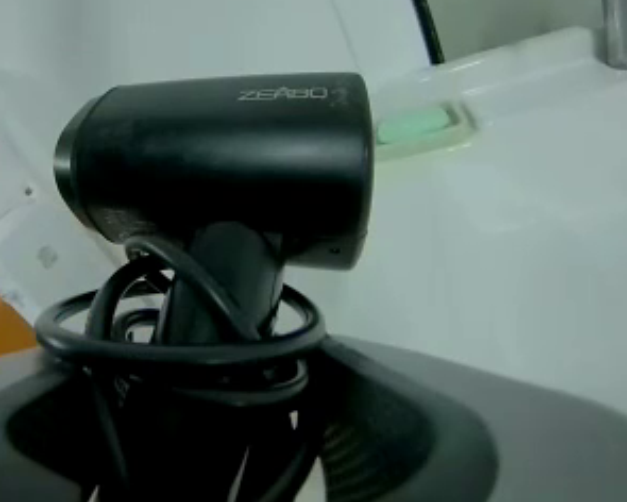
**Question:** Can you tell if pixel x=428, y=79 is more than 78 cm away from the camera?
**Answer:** no

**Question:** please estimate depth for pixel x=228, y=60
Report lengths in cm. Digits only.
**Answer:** 42.5

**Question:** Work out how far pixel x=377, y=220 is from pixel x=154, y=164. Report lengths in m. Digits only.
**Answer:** 0.265

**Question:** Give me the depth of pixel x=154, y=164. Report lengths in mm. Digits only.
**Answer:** 100

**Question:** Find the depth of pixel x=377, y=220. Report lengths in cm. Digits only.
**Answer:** 33.6

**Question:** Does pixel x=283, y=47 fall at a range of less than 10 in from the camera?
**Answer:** no

